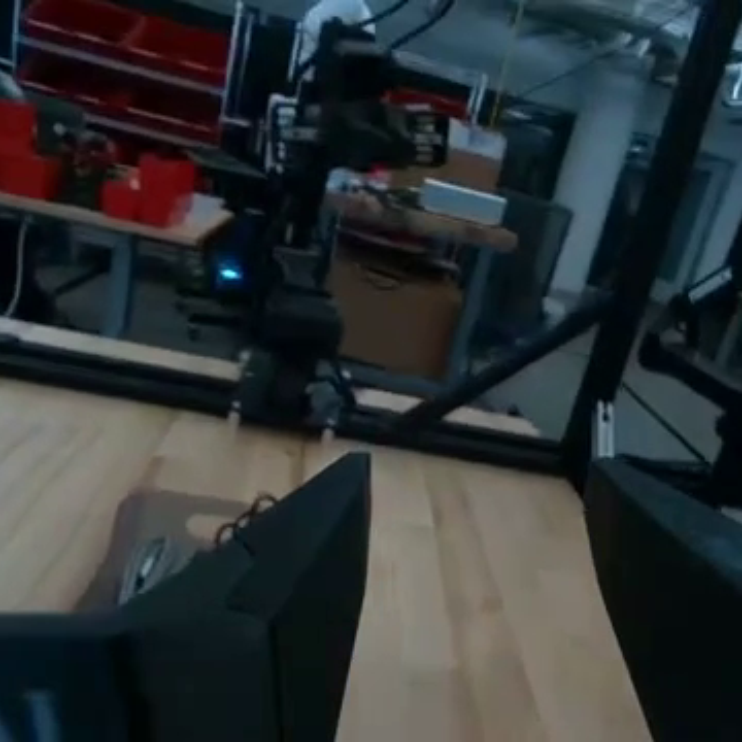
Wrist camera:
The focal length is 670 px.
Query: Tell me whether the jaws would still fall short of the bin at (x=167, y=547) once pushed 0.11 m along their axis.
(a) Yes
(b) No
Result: a
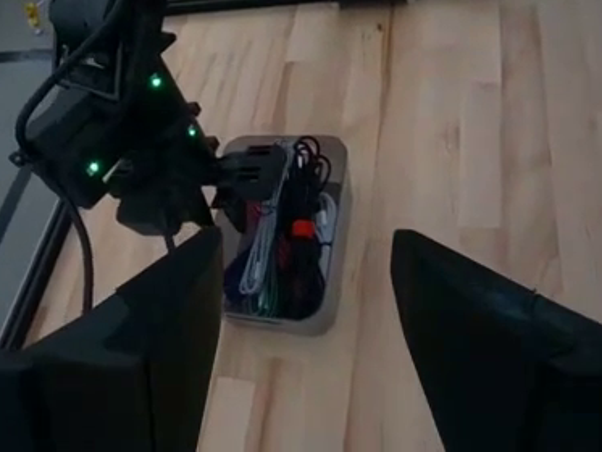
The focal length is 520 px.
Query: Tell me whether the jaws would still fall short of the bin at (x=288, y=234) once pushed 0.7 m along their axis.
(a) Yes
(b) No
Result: b
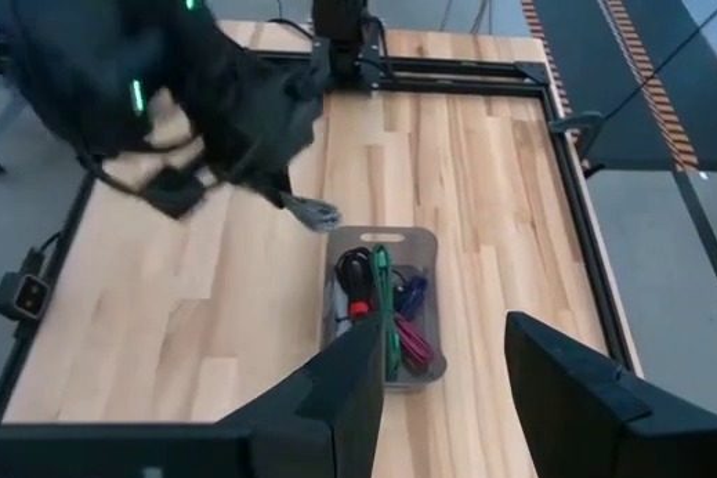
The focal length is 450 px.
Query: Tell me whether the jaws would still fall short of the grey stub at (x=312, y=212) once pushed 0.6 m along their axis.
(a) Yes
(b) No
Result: b
